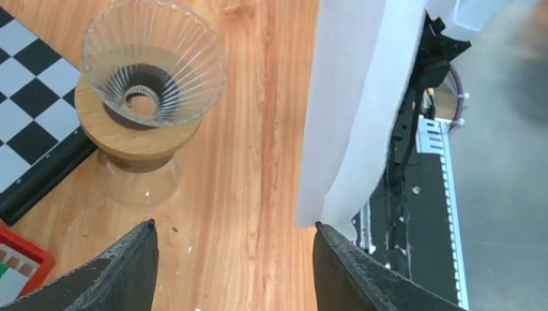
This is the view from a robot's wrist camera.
| nearer the camera, the spot at pixel <518, 182> or the spot at pixel <439, 33> | the spot at pixel <439, 33> |
| camera depth of the spot at pixel <264, 6> | 24.7 in |
| the spot at pixel <40, 57>/the spot at pixel <429, 299> closer to camera | the spot at pixel <429, 299> |
| the spot at pixel <170, 46>-the spot at pixel <407, 241> closer to camera | the spot at pixel <170, 46> |
